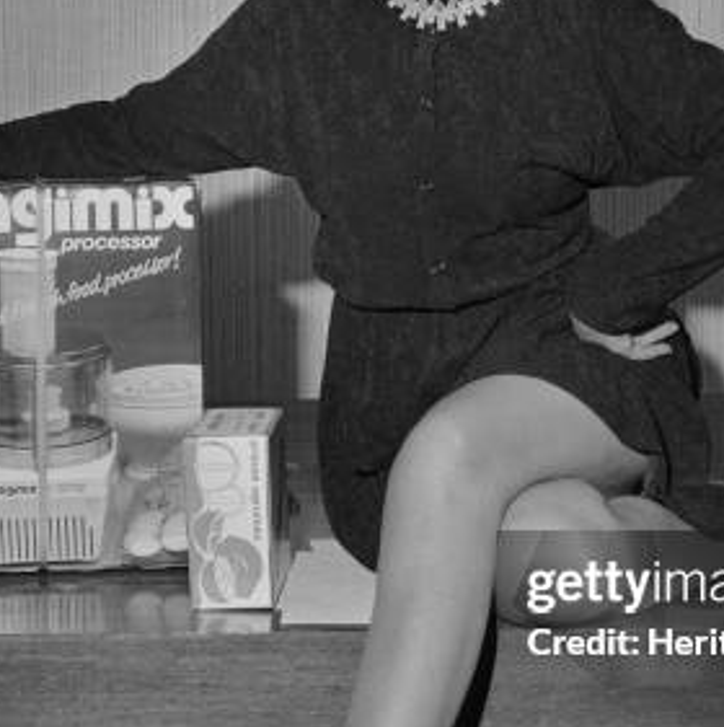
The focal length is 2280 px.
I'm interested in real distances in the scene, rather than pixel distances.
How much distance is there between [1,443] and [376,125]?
0.49m

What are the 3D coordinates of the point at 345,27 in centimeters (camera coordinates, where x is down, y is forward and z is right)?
(-34, 231, -2)

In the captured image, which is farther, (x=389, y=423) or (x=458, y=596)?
(x=389, y=423)

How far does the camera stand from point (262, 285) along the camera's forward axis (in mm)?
3501

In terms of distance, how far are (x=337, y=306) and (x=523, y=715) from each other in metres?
0.55

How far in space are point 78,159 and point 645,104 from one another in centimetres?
60

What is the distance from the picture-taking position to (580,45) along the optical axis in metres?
2.24

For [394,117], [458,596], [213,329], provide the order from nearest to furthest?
1. [458,596]
2. [394,117]
3. [213,329]

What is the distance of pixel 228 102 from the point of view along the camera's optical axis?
93.6 inches

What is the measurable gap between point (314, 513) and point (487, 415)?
46 centimetres

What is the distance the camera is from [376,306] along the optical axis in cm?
229

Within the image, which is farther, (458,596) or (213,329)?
(213,329)

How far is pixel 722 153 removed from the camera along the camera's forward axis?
2.16m

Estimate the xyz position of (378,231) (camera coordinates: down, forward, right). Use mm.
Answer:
(-131, 2271, 17)

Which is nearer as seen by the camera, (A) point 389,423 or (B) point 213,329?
(A) point 389,423

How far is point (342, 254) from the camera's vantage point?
230 cm

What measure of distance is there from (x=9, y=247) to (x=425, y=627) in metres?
0.57

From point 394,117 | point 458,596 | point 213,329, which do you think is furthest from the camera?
point 213,329

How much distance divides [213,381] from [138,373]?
130 centimetres

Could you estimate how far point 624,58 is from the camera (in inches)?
88.1

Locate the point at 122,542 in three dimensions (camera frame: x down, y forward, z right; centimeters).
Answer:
(17, 220, -23)

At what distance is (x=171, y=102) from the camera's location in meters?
2.40

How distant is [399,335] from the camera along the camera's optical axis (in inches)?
89.7
